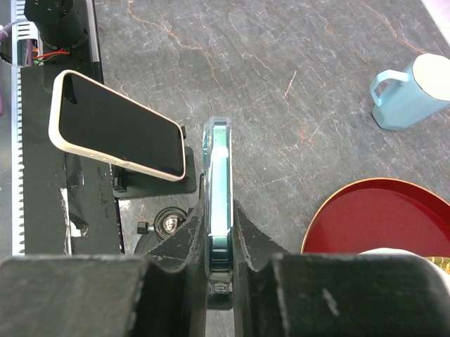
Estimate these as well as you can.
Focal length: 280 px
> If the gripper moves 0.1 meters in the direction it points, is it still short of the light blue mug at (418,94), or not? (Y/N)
Y
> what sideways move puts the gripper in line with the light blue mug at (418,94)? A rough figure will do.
Looks like 11 inches right.
